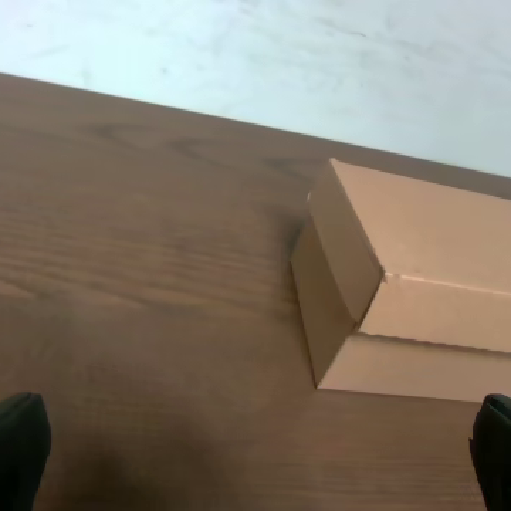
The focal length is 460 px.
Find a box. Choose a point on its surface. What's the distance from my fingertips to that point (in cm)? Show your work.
Where the fingertips would meet: pixel (253, 419), depth ≈ 9.5 cm
Box: pixel (463, 305), depth ≈ 25.7 cm
Ahead = object depth − fingertip depth = 25.7 − 9.5 = 16.2 cm
Right of the fingertips ≈ 11.6 cm
Down from the fingertips ≈ -0.6 cm
Straight-line distance = √(ahead² + right² + down²) = √(16.2² + 11.6² + (-0.6)²) = 19.9 cm
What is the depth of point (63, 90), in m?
0.542
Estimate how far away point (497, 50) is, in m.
0.607
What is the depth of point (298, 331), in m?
0.340
